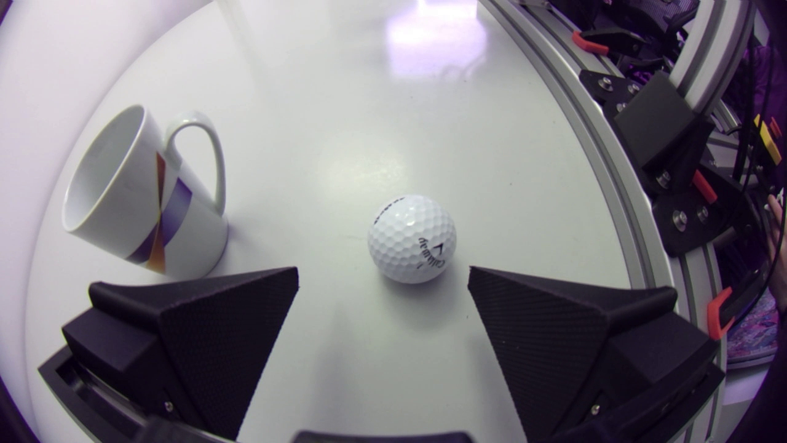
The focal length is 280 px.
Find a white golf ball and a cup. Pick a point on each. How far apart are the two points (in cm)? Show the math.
White golf ball: at (412, 239), depth ≈ 11.6 cm
Cup: at (141, 197), depth ≈ 9.3 cm
Gap in the image plane ≈ 12.4 cm
Depth gap = 11.6 - 9.3 = 2.3 cm
Distance = √(gap in the image plane² + depth gap²) = √(12.4² + 2.3²) = 12.6 cm
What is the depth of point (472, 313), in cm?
13.4
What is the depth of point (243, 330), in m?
0.066
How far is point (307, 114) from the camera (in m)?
0.221
